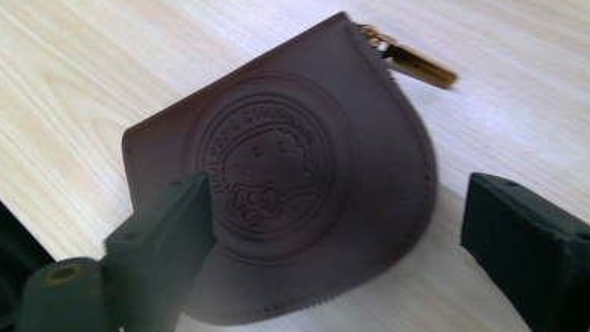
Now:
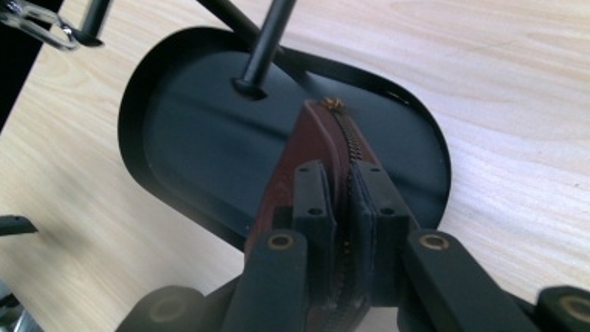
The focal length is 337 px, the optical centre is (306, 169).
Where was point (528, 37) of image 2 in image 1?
out of view
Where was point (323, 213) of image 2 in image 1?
on the gripper
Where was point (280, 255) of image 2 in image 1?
on the gripper
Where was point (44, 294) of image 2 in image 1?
out of view
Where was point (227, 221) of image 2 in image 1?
out of view
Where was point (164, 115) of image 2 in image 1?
out of view
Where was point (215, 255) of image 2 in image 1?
out of view
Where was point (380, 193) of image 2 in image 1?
on the gripper
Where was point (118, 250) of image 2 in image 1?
out of view
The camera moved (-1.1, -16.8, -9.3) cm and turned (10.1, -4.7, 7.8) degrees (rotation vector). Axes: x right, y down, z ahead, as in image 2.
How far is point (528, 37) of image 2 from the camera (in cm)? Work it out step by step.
Same point in image 1: out of view, so can't triangulate
Estimated depth ≈ 22.2 cm
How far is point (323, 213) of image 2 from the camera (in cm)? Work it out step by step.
Same point in image 1: it moves with the camera, so can't triangulate
Estimated depth ≈ 8.0 cm
